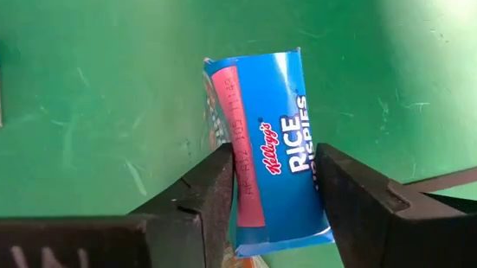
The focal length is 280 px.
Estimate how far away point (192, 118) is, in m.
0.228
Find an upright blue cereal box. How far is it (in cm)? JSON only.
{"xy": [266, 156], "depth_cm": 9.8}
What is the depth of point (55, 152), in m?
0.213
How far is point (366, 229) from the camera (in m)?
0.071
